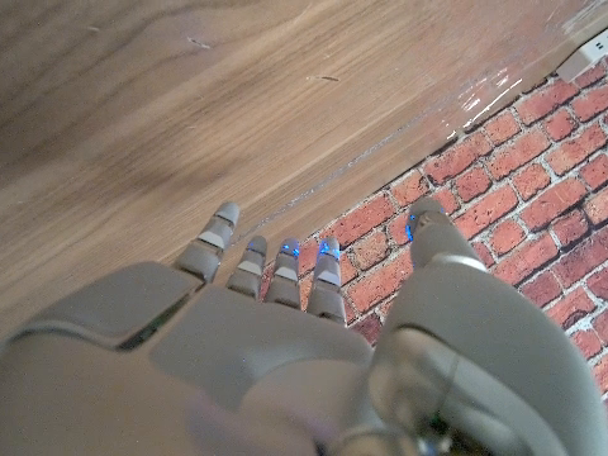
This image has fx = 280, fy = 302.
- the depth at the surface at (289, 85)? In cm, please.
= 20.9
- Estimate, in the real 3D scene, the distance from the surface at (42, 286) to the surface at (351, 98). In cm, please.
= 31.0
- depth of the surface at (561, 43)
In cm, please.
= 55.0
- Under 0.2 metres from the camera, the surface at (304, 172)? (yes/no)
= No
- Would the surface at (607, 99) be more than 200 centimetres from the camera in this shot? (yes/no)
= No
